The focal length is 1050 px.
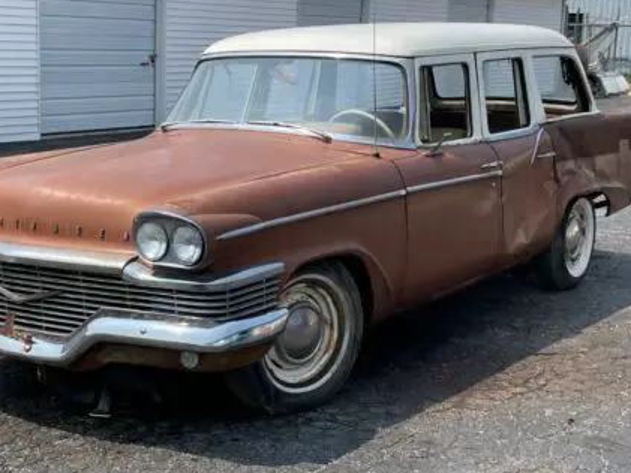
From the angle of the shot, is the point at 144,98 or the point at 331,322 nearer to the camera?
the point at 331,322

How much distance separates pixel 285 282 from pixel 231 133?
1364 mm

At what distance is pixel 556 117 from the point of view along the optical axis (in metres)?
6.73

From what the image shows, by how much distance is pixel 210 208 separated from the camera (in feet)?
13.0

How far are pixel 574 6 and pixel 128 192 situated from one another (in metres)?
33.5

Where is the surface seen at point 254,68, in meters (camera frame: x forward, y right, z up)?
(5.64, -0.33, 0.91)

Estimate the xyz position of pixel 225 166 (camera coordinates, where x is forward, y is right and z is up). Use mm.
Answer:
(4591, -395, 306)

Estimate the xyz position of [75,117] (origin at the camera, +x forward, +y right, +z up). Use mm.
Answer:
(14915, -3434, 1707)

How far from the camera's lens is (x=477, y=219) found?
18.1 feet

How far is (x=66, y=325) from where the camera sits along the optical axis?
13.5 feet

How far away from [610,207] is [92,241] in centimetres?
431

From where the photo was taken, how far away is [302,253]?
430 centimetres

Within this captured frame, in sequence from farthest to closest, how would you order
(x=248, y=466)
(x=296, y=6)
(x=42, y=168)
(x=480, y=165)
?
(x=296, y=6) > (x=480, y=165) > (x=42, y=168) > (x=248, y=466)

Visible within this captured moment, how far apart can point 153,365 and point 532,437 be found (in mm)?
1606

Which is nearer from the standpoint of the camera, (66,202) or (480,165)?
(66,202)

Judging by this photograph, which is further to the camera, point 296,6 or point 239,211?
point 296,6

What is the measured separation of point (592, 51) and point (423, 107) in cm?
2568

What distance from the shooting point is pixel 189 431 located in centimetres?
430

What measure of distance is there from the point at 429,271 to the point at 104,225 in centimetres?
178

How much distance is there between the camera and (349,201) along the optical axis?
457 cm

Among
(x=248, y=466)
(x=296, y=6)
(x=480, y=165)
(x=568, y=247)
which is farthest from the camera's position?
(x=296, y=6)

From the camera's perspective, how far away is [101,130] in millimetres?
15394

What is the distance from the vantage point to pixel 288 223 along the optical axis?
423 cm
